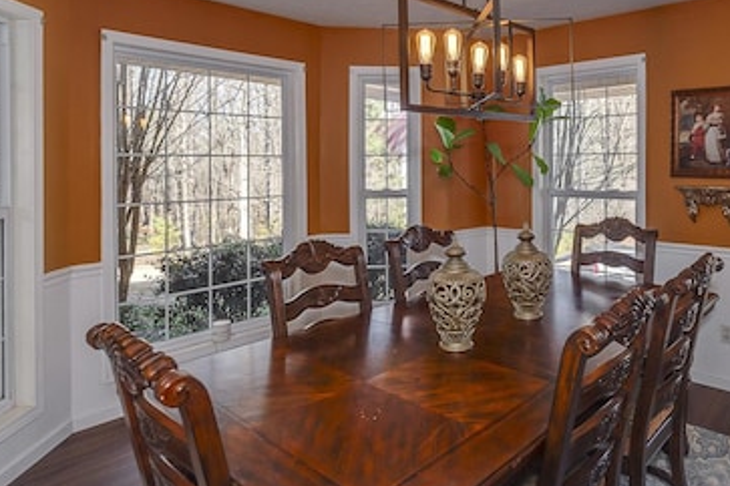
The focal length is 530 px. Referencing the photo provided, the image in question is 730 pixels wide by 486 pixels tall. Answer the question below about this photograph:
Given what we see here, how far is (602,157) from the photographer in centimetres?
383

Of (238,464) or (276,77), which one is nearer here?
(238,464)

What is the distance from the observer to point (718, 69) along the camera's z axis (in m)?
3.06

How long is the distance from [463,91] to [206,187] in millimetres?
2262

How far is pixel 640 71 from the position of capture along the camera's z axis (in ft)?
11.4

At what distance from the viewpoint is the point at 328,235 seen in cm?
424

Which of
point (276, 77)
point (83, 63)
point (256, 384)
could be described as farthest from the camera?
point (276, 77)

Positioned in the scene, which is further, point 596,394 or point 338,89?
point 338,89

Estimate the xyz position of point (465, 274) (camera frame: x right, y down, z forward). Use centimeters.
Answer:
(37, 11, 188)

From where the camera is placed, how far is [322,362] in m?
1.89

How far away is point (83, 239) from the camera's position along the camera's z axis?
336 centimetres

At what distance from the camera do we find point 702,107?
314 centimetres

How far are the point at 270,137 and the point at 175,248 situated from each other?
100 centimetres

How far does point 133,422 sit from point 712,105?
351 centimetres

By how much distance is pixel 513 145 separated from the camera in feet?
14.2

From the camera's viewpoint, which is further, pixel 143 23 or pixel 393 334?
pixel 143 23

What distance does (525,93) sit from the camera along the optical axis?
7.79 ft

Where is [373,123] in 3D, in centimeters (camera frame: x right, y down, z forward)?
(9, -96, 426)

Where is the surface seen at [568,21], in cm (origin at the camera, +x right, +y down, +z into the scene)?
(153, -168, 373)

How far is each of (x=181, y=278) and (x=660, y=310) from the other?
3049mm

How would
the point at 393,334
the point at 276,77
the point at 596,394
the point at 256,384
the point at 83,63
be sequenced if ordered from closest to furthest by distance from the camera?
the point at 596,394
the point at 256,384
the point at 393,334
the point at 83,63
the point at 276,77

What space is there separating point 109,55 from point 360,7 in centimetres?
155

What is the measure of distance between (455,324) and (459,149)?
2.79 meters
